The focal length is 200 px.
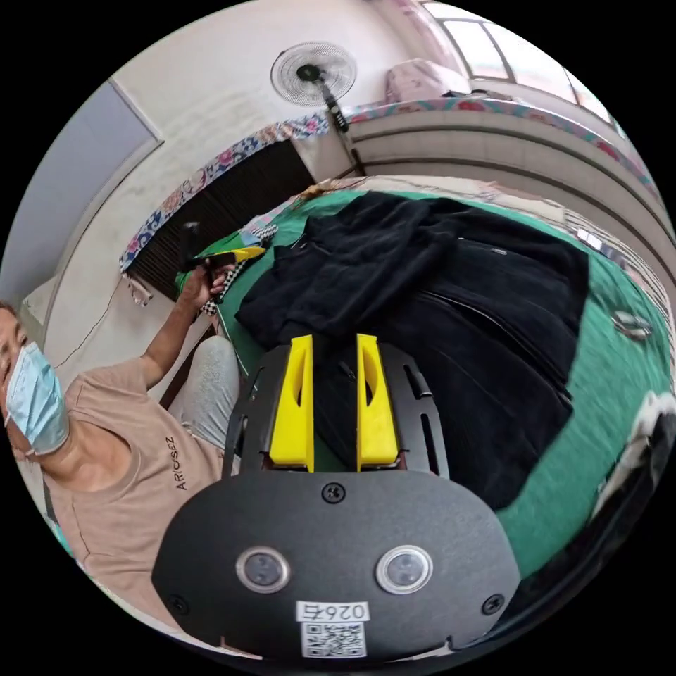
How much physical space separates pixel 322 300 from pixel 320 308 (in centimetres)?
1.9

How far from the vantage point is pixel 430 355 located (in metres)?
0.243

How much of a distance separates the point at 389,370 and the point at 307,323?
27.0 cm

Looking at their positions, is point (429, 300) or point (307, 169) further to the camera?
point (307, 169)

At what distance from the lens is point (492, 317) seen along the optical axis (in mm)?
224

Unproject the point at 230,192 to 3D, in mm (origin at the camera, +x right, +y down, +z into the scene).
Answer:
(-647, -890, 866)

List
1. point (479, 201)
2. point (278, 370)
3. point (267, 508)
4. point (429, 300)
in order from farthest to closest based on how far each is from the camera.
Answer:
point (479, 201), point (429, 300), point (278, 370), point (267, 508)

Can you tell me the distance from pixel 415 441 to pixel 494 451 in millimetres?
188

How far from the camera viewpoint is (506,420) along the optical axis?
172 mm

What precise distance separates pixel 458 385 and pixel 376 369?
17.5cm

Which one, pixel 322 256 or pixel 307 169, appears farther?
pixel 307 169

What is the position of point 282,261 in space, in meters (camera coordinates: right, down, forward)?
(-0.171, -0.241, 0.543)

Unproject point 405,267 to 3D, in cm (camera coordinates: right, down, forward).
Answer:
(11.6, -13.4, 32.7)

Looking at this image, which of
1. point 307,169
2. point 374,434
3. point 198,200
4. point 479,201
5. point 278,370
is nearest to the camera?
point 374,434

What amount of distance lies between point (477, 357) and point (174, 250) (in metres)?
1.438

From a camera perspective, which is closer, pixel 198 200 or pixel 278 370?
pixel 278 370

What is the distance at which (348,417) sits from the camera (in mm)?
260

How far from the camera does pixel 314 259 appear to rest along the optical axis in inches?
19.39

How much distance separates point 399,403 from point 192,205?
137.4cm

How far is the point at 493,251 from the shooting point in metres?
0.280

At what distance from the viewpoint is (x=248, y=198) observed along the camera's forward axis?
0.950 meters

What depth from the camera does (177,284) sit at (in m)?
0.703

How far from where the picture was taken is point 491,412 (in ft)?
0.589
